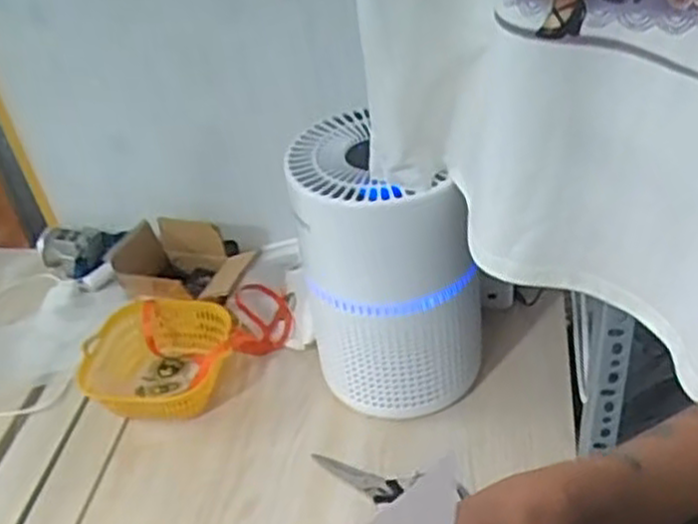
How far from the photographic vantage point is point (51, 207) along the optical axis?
1283 mm

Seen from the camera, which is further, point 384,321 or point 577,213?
point 384,321

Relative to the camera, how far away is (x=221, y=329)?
3.337 feet

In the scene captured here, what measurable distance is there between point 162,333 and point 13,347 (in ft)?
0.694

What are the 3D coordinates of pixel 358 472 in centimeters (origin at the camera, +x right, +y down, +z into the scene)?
(1.1, 23.0, 86.1)

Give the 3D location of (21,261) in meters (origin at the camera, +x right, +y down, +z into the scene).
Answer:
(-0.502, -0.001, 1.233)

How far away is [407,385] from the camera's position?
863 mm

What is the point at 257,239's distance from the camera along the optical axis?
125.1 centimetres

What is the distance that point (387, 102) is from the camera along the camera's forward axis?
25.72 inches

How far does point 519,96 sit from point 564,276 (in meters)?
0.157

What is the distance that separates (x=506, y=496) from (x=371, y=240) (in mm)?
460

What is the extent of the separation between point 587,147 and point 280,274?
658 mm

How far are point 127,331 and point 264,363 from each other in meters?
0.177

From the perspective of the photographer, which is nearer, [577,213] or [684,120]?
[684,120]

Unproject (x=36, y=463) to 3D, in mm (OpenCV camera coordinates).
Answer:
(-370, 239, 951)

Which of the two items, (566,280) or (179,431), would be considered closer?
(566,280)

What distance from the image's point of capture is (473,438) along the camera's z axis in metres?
0.879

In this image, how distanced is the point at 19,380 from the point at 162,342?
0.195 m

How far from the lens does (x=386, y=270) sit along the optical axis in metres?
0.792

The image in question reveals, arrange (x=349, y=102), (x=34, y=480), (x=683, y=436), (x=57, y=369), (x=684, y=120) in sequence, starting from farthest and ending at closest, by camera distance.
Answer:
(x=349, y=102), (x=57, y=369), (x=34, y=480), (x=684, y=120), (x=683, y=436)

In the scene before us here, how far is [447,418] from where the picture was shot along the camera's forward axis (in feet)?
2.962

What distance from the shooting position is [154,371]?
1.014 meters

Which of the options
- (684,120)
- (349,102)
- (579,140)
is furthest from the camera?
(349,102)
